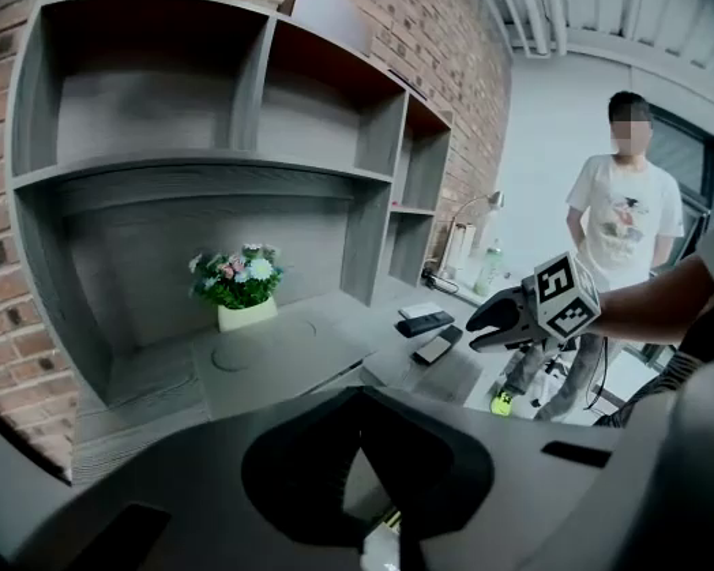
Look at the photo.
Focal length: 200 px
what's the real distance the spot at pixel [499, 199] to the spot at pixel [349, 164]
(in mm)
580 millimeters

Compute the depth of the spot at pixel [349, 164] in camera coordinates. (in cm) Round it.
49 centimeters

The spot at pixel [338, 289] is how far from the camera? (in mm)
651 millimeters

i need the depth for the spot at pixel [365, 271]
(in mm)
554 millimeters

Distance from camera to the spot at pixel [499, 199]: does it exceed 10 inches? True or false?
True

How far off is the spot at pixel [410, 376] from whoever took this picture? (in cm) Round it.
37 centimeters

